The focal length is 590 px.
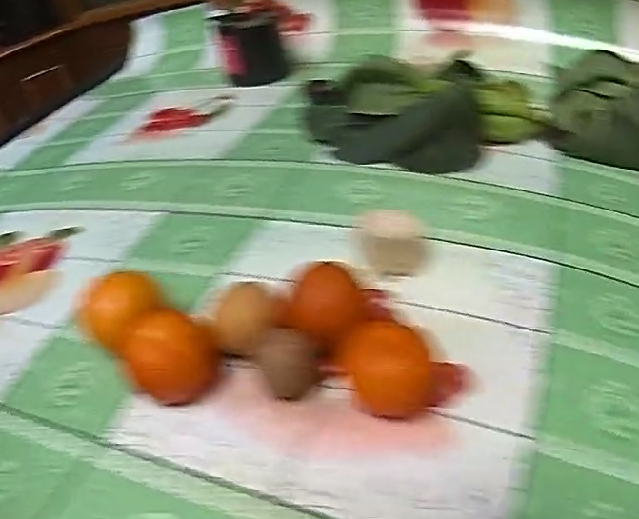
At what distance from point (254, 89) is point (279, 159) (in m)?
0.15

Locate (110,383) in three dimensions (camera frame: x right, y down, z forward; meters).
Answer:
(-0.079, 0.046, 0.209)

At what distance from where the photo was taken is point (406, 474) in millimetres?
165

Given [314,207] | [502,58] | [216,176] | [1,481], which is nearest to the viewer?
[1,481]

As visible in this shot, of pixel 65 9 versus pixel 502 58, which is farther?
pixel 65 9

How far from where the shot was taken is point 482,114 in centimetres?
33.1

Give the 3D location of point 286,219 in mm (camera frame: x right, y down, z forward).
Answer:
(-16, -20, 289)

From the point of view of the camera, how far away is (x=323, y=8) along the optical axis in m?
0.53

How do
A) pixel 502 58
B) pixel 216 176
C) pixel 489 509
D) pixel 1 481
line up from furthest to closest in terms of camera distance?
pixel 502 58 → pixel 216 176 → pixel 1 481 → pixel 489 509

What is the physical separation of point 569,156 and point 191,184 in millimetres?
223

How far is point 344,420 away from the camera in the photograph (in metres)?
0.18

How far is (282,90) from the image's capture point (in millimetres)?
460

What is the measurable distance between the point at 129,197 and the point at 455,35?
0.33 m

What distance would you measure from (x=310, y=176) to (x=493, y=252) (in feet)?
0.37

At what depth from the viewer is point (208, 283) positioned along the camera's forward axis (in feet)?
0.83

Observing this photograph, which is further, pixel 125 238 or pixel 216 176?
pixel 216 176

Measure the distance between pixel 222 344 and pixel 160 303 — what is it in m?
0.03

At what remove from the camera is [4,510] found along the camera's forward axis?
0.536 ft

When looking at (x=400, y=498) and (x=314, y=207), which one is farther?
(x=314, y=207)

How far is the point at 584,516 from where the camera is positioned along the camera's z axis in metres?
0.15

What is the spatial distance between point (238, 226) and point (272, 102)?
0.18m

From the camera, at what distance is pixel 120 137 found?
42.9 cm

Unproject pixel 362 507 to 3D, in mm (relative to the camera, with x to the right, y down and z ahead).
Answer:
(14, 69, 157)
